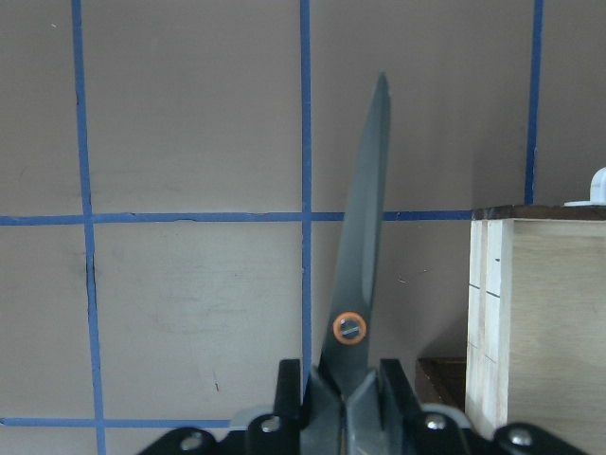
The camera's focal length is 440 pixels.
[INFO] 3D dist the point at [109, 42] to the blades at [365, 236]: 44.3 centimetres
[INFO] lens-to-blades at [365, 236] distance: 14.1 centimetres
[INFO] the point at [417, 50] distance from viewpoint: 46.0 centimetres
